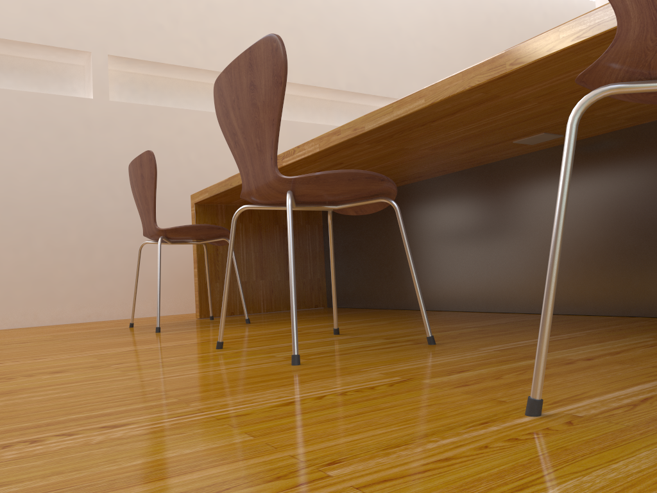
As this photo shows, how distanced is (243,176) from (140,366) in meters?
0.50

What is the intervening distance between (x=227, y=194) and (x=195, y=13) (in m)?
1.55

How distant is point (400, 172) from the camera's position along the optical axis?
7.27 ft

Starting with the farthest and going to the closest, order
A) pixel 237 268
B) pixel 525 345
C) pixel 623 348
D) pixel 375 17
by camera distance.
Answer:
pixel 375 17, pixel 237 268, pixel 525 345, pixel 623 348

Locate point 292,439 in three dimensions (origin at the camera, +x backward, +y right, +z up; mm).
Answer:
(-606, -39, -205)

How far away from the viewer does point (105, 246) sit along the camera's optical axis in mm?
3081

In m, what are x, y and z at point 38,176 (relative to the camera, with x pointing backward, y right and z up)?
(-2.93, -1.49, 0.36)

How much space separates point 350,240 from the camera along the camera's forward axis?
9.56ft

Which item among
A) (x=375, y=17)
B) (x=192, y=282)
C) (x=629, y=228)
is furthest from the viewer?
(x=375, y=17)

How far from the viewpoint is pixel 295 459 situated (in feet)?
1.76

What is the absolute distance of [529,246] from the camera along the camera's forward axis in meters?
1.98

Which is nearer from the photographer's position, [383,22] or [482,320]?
[482,320]

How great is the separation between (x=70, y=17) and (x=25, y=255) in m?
1.31

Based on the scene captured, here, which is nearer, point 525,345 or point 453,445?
point 453,445

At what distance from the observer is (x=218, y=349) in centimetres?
145

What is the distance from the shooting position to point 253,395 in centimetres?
85

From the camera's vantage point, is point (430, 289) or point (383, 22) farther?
point (383, 22)

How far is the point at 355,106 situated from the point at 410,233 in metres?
2.08

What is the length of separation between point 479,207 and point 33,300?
7.30 ft

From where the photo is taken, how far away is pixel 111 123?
10.3 feet

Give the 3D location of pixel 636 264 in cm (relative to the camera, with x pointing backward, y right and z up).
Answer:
(-167, 90, -5)

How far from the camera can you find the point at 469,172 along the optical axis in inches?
87.2

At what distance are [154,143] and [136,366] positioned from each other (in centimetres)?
229
